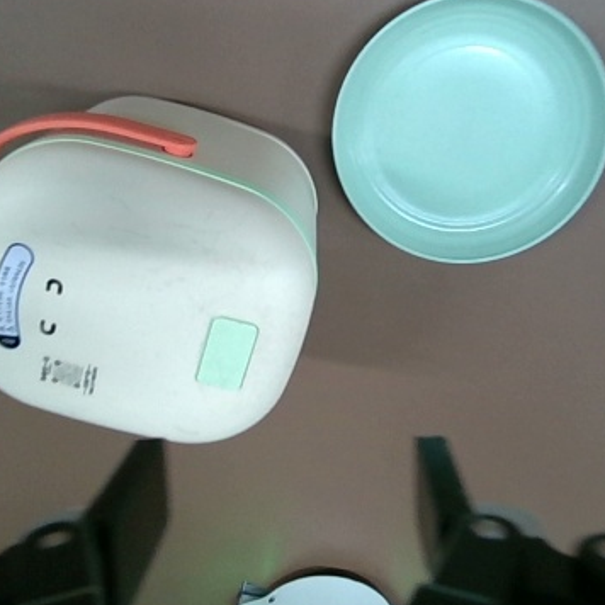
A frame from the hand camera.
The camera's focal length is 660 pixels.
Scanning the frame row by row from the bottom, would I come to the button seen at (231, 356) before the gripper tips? No.
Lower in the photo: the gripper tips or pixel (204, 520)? Pixel (204, 520) is lower in the photo.
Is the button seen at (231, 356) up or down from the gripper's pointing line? You'd move down.
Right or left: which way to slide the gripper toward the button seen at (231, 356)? I'd say left.
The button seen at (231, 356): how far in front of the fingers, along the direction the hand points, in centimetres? About 19.2 cm.
